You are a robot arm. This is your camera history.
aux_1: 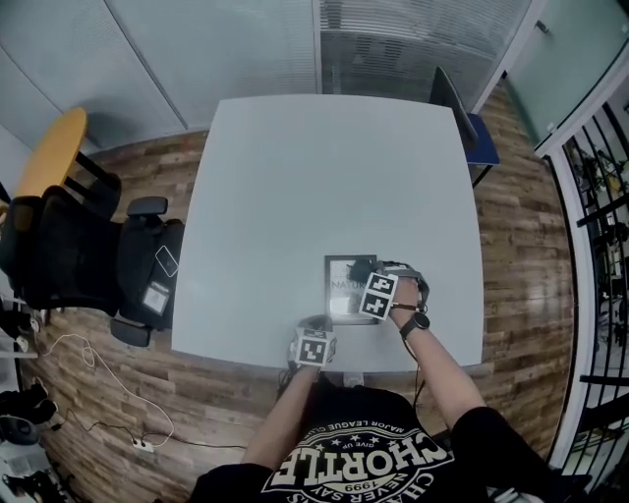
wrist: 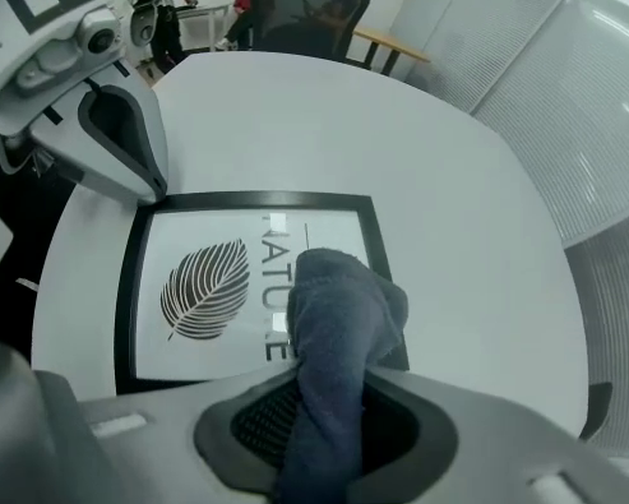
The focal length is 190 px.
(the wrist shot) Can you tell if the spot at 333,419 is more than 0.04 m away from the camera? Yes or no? Yes.
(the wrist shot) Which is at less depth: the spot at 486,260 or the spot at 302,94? The spot at 486,260.
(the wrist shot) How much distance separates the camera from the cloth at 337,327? 0.086 m.
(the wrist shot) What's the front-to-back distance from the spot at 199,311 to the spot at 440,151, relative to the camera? 0.153 m.
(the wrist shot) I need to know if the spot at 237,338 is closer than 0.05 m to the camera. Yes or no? No.
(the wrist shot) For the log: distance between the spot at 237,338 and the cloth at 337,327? 0.068 m.
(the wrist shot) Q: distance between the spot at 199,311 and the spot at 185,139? 0.188 m.
